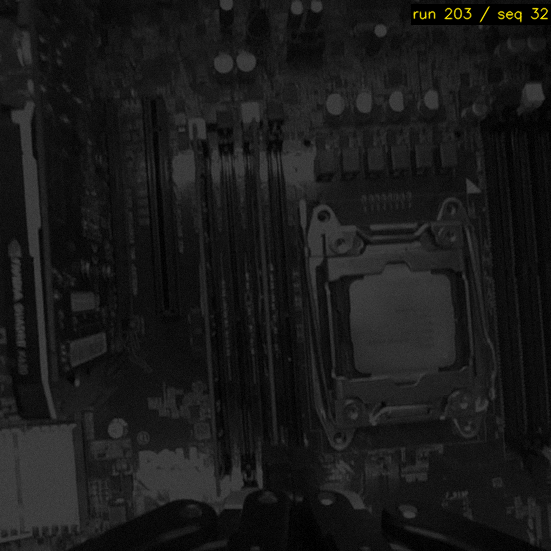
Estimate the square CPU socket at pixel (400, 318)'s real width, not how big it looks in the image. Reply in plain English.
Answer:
The true width of the square CPU socket at pixel (400, 318) is 1.7 inches.
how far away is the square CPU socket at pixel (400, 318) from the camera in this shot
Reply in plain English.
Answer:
The square CPU socket at pixel (400, 318) lies at roughly 7.6 inches from the camera.
